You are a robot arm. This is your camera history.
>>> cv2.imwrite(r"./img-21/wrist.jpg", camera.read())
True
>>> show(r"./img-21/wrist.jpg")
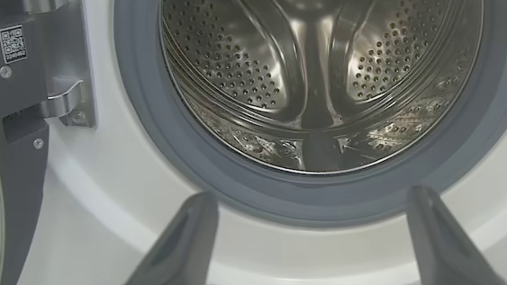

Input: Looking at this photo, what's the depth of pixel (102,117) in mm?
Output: about 362 millimeters
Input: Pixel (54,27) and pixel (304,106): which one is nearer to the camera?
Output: pixel (54,27)
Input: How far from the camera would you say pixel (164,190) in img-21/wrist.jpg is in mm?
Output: about 399 millimeters
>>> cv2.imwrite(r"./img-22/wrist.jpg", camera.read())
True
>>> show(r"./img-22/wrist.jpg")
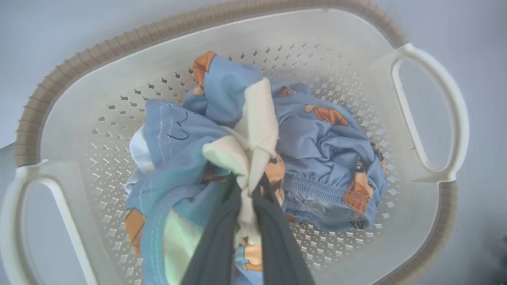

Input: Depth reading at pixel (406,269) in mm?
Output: about 163 millimeters
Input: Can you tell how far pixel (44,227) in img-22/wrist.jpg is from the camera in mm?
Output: about 257 millimeters
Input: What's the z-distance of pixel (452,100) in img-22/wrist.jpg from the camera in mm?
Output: about 138 millimeters
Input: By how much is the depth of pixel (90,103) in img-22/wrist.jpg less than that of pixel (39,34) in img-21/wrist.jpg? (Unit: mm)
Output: 154 millimeters
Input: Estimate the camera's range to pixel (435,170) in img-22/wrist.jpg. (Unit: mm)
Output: about 167 millimeters
